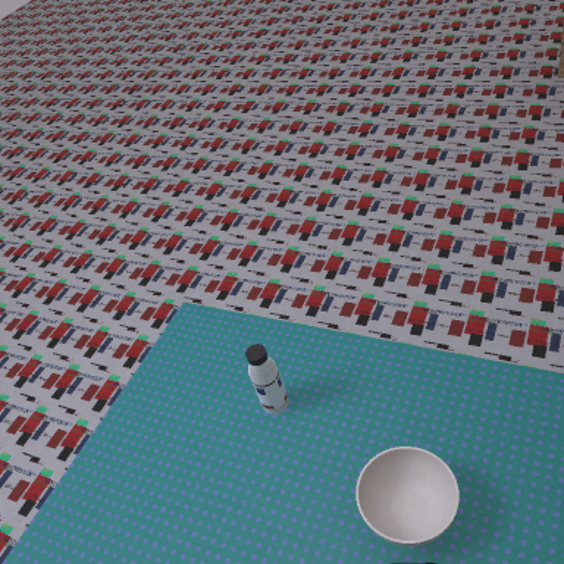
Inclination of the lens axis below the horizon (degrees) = 43
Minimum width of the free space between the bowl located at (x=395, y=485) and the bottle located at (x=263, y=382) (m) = 0.182
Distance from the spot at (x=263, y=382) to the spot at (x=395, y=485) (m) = 0.231
